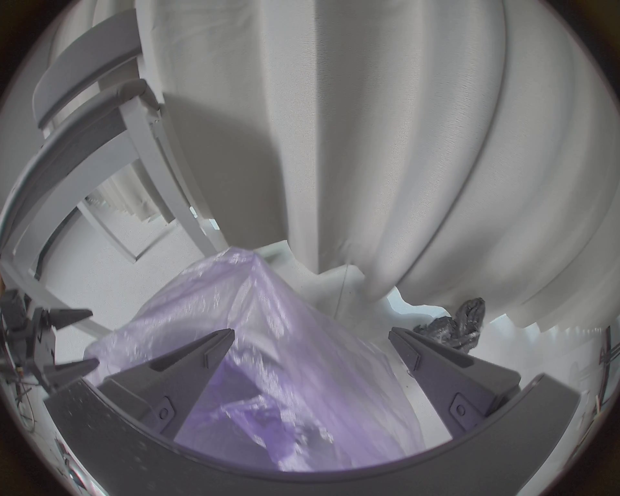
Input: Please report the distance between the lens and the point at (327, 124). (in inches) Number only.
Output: 6.1
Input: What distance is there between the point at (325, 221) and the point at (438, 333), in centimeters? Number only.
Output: 28.2
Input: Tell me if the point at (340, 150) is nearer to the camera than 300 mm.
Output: Yes.
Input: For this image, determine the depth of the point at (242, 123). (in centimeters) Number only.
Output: 22.4
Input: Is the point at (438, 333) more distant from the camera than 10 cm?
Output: Yes.
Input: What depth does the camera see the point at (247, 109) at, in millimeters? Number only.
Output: 209
